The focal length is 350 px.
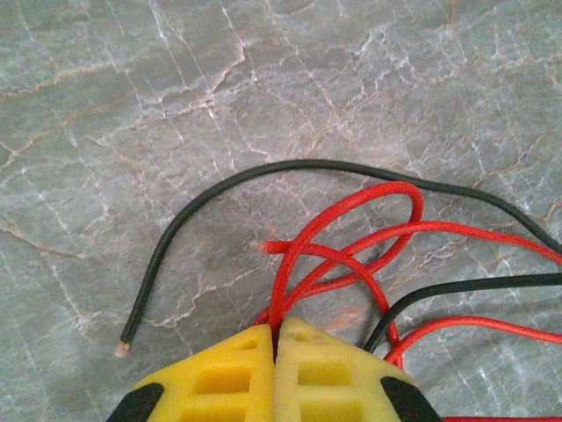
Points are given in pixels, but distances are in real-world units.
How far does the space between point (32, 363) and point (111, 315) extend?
26 millimetres

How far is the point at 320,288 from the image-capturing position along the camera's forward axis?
0.114m

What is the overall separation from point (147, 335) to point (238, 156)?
0.207 ft

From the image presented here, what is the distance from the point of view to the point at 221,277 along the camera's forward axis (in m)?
0.111

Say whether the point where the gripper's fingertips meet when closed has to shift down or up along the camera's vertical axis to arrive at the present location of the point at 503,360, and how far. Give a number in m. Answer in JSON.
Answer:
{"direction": "down", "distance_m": 0.020}

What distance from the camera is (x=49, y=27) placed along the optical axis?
0.338 ft

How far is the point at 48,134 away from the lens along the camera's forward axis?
10.3 cm

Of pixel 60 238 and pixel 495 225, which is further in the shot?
pixel 495 225

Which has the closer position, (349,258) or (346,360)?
(346,360)

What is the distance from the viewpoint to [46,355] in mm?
102

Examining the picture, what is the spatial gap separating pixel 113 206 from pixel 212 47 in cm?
5.9

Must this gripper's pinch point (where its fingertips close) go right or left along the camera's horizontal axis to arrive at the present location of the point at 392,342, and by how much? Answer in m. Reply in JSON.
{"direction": "right", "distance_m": 0.038}

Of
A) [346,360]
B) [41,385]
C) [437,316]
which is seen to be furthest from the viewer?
[437,316]

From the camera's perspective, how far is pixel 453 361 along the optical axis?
0.405ft

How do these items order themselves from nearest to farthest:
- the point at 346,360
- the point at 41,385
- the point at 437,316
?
the point at 346,360
the point at 41,385
the point at 437,316

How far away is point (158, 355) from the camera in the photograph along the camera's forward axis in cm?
10.7

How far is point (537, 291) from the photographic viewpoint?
12.9 centimetres

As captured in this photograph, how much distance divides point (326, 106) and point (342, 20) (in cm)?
3.1

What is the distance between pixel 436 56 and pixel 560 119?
2.19 inches

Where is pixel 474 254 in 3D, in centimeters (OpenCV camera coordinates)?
(7.2, 1.6, 12.5)

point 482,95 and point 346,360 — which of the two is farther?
point 482,95

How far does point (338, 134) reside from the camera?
11.7 cm

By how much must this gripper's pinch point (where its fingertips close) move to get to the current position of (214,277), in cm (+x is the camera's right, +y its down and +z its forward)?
(-2.1, -1.4, 1.7)

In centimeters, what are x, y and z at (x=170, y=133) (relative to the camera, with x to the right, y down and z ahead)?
(-3.3, -2.5, 10.9)

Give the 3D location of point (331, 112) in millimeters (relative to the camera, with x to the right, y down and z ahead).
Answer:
(19, -33, 117)

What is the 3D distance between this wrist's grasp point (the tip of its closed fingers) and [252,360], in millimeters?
24
